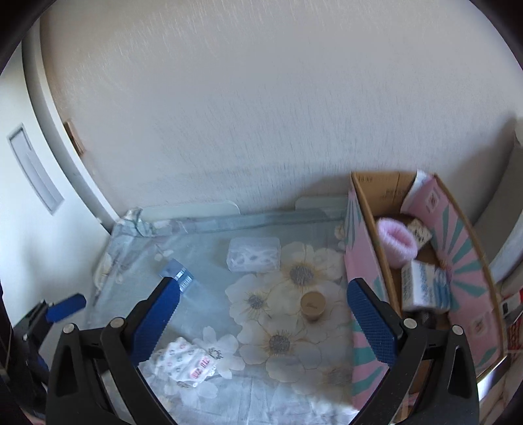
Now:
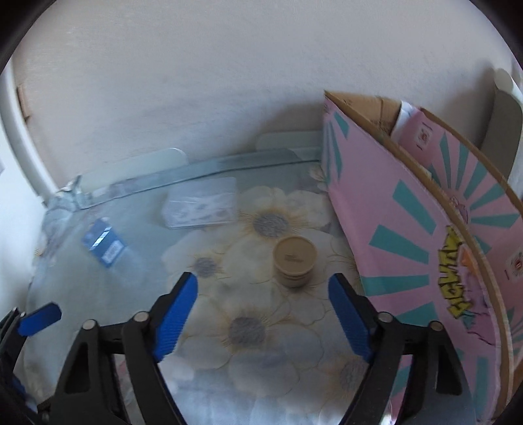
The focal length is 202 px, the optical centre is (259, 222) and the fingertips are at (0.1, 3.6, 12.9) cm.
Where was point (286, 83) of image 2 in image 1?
[321, 160]
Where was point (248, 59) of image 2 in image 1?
[292, 140]
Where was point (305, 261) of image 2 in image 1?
[318, 307]
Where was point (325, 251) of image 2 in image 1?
[333, 298]
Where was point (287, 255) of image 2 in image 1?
[308, 303]
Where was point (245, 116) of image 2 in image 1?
[288, 184]
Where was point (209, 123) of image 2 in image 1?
[259, 186]
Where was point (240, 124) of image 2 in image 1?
[284, 189]
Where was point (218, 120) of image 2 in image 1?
[266, 185]
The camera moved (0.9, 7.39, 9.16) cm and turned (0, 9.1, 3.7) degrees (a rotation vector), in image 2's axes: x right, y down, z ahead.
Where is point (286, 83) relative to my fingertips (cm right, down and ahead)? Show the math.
Match in image 1: (321, 160)
Lens distortion: too large to triangulate
Depth by eye ≈ 20.3 cm
Right of the camera ≈ 3.2 cm
Down from the camera ≈ -17.0 cm
From the fingertips = (right, down, depth) − fingertips = (3.2, -17.0, 20.3) − (0.1, 3.6, 12.9) = (3.1, -20.6, 7.4) cm
Between the fingers? no
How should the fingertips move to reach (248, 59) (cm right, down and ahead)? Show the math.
Match in image 1: (292, 140)
Lens distortion: too large to triangulate
Depth by eye ≈ 17.7 cm
Right of the camera ≈ -1.3 cm
Down from the camera ≈ -18.8 cm
From the fingertips = (right, down, depth) − fingertips = (-1.3, -18.8, 17.7) − (0.1, 3.6, 12.9) = (-1.4, -22.4, 4.8) cm
Between the fingers? no
